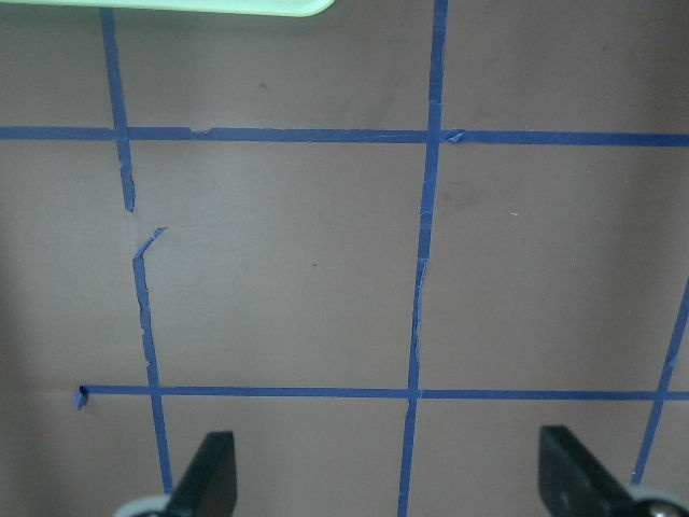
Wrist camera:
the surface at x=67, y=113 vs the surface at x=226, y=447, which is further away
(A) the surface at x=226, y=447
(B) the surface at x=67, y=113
(B) the surface at x=67, y=113
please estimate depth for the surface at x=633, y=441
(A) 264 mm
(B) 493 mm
(B) 493 mm
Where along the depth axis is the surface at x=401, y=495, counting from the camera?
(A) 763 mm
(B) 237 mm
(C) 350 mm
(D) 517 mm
(D) 517 mm
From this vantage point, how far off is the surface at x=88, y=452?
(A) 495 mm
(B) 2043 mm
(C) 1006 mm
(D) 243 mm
(A) 495 mm
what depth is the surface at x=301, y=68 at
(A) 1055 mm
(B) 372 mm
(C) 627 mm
(B) 372 mm
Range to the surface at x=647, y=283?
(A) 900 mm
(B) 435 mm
(B) 435 mm
